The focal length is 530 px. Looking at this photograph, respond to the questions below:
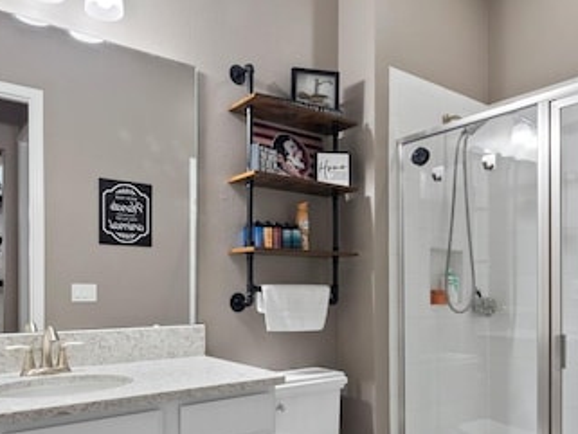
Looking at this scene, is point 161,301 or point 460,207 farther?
point 460,207

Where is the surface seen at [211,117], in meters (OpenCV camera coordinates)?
(-0.32, -0.39, 2.20)

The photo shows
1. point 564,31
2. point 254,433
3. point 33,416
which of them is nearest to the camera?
point 33,416

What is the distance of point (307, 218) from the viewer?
2322mm

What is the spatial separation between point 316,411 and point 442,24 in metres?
2.02

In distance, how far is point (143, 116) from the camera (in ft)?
6.57

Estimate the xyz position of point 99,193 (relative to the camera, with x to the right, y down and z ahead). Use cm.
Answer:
(-68, -8, 186)

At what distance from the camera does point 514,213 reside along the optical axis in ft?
7.55

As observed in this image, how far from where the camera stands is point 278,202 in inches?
93.3

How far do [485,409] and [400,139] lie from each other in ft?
4.20

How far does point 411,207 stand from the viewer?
8.14 feet

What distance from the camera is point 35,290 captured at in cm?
168

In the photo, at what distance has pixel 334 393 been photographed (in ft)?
7.00

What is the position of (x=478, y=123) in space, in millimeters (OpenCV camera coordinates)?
(808, -387, 2390)

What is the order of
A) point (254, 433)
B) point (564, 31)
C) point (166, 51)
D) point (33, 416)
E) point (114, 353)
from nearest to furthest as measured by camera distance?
point (33, 416) < point (254, 433) < point (114, 353) < point (166, 51) < point (564, 31)

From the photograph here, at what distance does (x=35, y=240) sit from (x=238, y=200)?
830 millimetres

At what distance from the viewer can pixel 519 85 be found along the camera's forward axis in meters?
2.97

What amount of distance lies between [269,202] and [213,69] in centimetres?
59

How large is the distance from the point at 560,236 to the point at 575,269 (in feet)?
0.45

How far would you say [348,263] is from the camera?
249 centimetres

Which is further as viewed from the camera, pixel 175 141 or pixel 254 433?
pixel 175 141

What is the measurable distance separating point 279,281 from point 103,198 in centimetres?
86
